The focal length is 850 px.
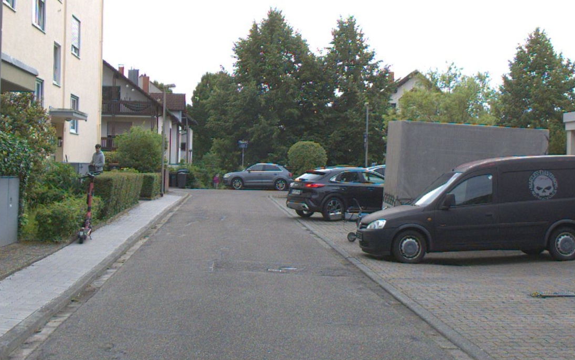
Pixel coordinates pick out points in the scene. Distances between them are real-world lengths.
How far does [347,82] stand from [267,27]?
21.1 ft

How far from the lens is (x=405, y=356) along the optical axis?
6.87m

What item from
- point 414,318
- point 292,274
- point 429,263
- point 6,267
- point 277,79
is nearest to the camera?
point 414,318

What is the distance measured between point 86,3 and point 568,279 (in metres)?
25.8

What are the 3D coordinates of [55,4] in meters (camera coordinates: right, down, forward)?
(-7.67, -5.50, 27.53)

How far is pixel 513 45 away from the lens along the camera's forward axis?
58.3 metres

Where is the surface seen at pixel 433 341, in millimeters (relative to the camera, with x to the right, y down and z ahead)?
(1269, 1340, 7502)

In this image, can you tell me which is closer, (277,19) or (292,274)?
(292,274)

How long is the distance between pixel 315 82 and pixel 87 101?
23911mm

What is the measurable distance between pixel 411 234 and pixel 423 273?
6.27 ft

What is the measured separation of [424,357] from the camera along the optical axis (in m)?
6.89

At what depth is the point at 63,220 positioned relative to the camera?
14.6 meters

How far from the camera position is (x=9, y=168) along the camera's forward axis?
13.1 metres

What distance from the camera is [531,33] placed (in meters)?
58.4

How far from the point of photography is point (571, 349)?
7.32 m

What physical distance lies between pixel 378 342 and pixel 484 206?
7834 millimetres

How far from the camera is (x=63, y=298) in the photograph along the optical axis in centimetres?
934

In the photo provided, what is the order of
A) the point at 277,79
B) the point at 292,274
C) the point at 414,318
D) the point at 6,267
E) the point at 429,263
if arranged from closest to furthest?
the point at 414,318 < the point at 6,267 < the point at 292,274 < the point at 429,263 < the point at 277,79

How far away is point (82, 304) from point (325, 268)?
4.38 m

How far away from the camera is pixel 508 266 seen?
1402 centimetres

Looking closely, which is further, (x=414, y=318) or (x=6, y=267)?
(x=6, y=267)

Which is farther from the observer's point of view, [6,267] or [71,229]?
[71,229]

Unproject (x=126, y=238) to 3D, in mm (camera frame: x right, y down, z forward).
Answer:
(-3152, 1090, 16395)
